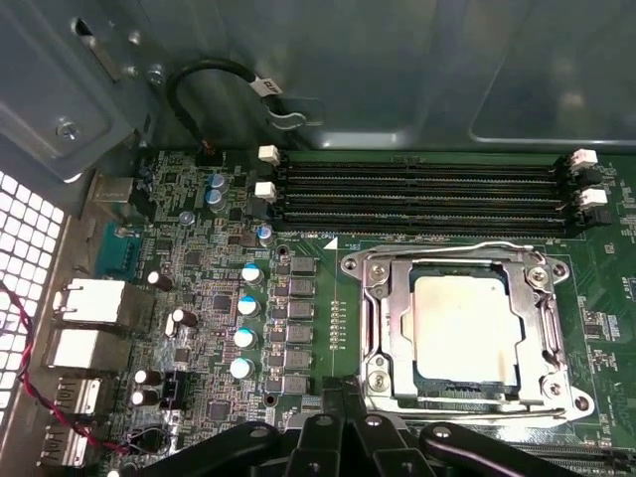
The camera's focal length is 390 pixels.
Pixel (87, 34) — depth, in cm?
12.6 centimetres
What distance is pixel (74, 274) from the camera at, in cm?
16.2 centimetres
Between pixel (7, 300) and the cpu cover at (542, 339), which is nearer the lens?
pixel (7, 300)
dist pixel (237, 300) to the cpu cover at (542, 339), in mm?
132 millimetres
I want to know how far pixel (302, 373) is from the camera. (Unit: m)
0.166 metres
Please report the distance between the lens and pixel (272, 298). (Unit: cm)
17.9 centimetres
